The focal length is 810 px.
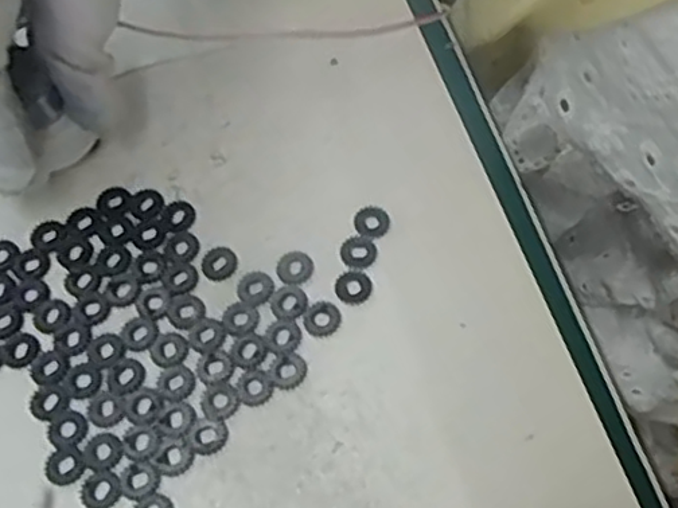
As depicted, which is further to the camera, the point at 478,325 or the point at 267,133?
the point at 267,133

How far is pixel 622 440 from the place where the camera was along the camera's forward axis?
0.688ft

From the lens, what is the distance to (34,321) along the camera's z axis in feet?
0.815

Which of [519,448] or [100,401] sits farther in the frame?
[100,401]

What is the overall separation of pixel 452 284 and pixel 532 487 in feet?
0.210

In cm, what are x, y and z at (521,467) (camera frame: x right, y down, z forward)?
(4.9, 5.8, 21.0)

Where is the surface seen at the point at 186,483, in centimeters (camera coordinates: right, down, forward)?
(-4.1, 6.2, 22.3)

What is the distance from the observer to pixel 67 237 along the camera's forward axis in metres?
0.260

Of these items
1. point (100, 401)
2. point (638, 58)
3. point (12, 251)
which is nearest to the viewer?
point (638, 58)

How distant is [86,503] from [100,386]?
33 millimetres

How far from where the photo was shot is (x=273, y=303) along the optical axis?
0.240 metres

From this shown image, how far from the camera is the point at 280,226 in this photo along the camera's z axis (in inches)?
9.92

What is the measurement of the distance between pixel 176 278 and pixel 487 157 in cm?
10.3

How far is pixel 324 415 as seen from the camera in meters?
0.224

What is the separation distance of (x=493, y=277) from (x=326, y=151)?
6.9cm

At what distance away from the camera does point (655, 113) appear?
0.218m

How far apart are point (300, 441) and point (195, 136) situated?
10.8 centimetres

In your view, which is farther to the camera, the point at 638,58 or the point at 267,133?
the point at 267,133

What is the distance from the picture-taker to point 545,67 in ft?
0.851

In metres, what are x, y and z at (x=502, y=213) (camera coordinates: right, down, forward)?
(0.051, -0.013, 0.245)

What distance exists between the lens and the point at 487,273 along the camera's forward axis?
238 mm

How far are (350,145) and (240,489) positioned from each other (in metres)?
0.112

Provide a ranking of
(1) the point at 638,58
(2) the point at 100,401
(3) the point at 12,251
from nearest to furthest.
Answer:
(1) the point at 638,58, (2) the point at 100,401, (3) the point at 12,251
